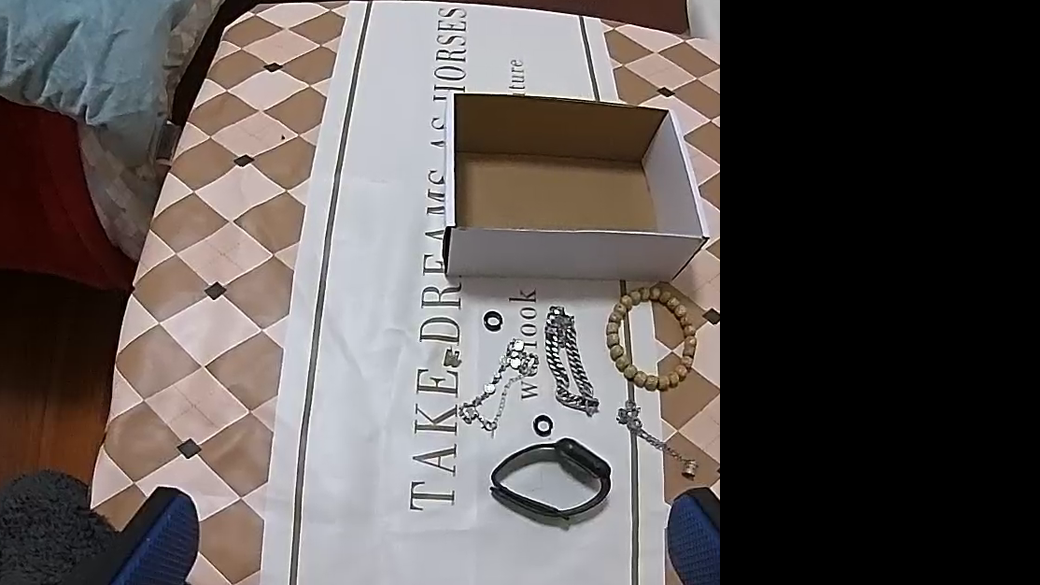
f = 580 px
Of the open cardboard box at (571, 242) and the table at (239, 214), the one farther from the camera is the table.
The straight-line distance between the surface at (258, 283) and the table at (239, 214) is 6.7 cm.
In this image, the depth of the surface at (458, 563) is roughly 33.0 cm.
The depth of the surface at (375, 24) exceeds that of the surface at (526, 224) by 11.8 cm.
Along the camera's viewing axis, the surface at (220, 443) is 37.8 cm out.
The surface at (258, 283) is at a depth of 42.8 cm.
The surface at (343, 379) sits 39.0 cm from the camera.
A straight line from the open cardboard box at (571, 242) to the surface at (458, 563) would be 22.1 cm long.
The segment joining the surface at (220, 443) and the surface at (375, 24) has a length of 42.7 cm.
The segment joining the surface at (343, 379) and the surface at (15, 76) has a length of 41.4 cm.
